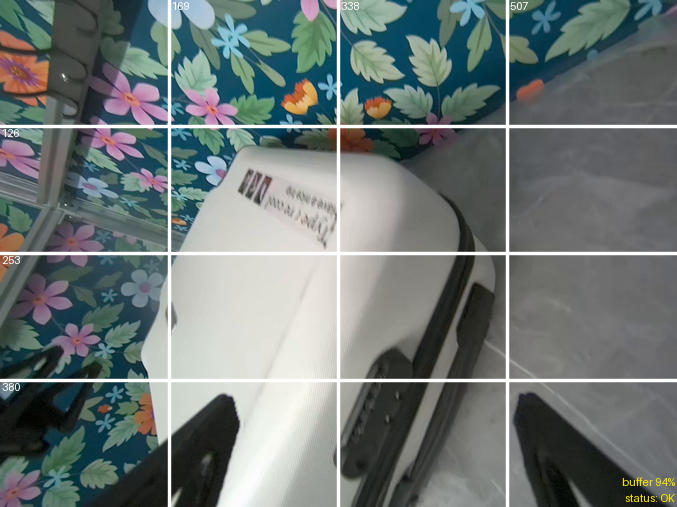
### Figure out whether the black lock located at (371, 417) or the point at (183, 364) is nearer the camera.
The black lock located at (371, 417)

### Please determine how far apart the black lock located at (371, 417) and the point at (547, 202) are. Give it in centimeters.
Approximately 26.7 centimeters

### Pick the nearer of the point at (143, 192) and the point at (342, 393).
The point at (342, 393)

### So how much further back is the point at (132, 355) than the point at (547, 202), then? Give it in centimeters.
Approximately 47.4 centimeters

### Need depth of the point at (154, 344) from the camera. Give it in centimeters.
Approximately 38.4 centimeters

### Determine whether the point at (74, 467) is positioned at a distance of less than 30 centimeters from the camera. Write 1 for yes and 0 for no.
0

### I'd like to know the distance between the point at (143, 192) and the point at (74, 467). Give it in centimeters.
Approximately 54.0 centimeters

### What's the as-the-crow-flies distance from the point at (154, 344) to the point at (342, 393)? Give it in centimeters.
Approximately 31.0 centimeters

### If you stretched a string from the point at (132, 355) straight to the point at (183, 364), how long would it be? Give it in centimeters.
Approximately 57.8 centimeters

